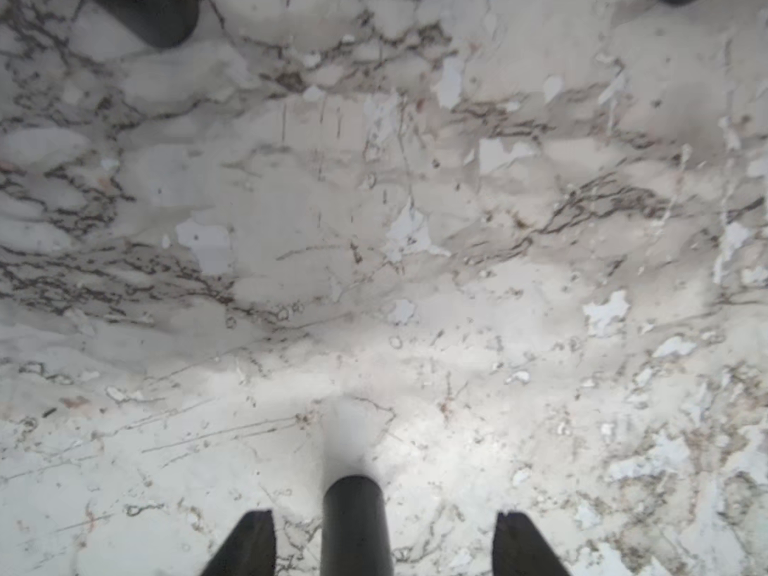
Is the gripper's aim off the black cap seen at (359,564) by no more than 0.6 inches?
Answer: no
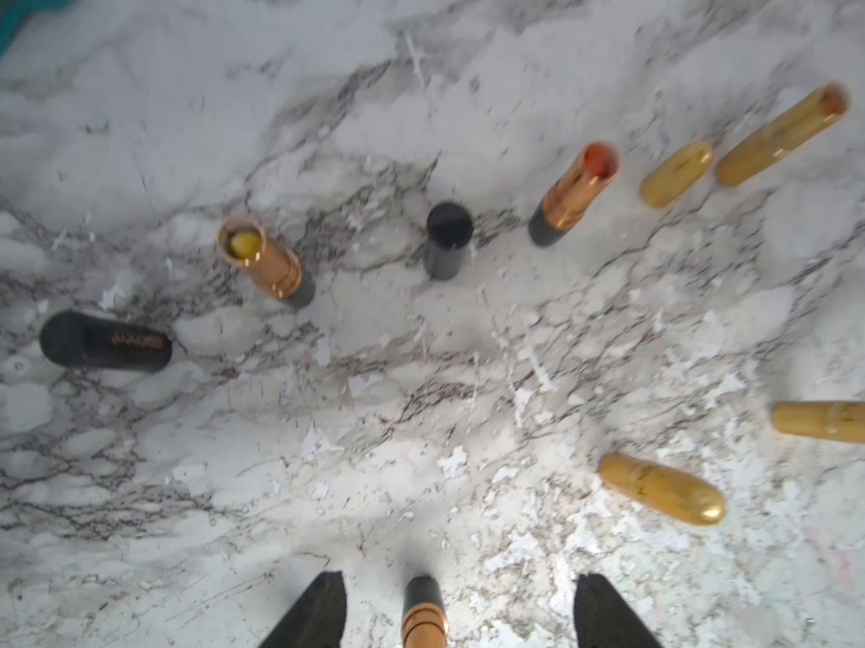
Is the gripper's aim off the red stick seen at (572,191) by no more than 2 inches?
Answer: no
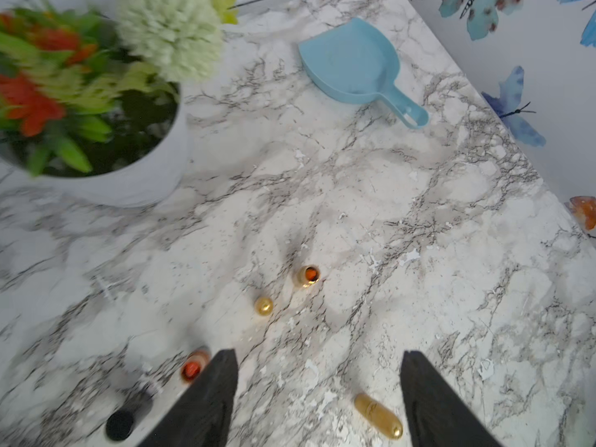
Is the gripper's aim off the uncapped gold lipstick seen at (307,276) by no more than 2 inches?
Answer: no
